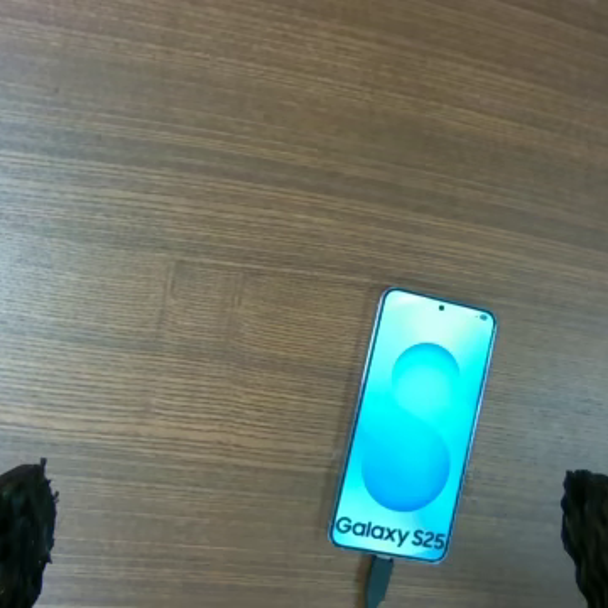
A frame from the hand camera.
What gripper opening do I need for the phone at x=436, y=335?
[1] 15 millimetres [2] 143 millimetres [3] 68 millimetres [4] 32 millimetres
Answer:
[3]
What's the end-to-end length of the phone at x=436, y=335?
[1] 301 millimetres [2] 146 millimetres
Answer:
[2]
How far away does the phone at x=436, y=335 sit from the point where this was shot?
[1] 310 millimetres [2] 84 millimetres [3] 161 millimetres [4] 43 millimetres
Answer:
[1]
